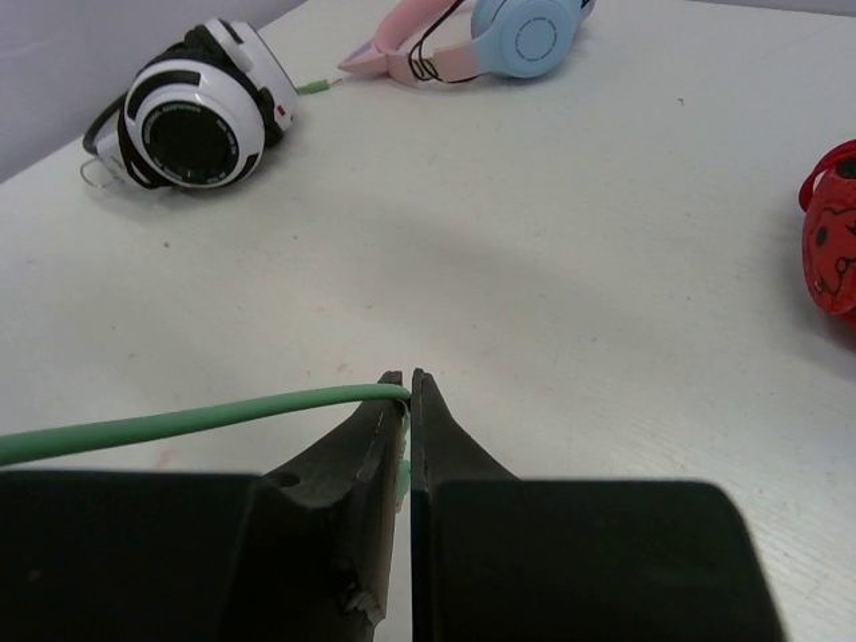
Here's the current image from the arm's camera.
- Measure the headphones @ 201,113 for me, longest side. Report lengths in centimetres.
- I make the headphones @ 201,113 about 14.8cm.
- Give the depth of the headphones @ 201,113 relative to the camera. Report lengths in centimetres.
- It's roughly 36.5cm from the lens.
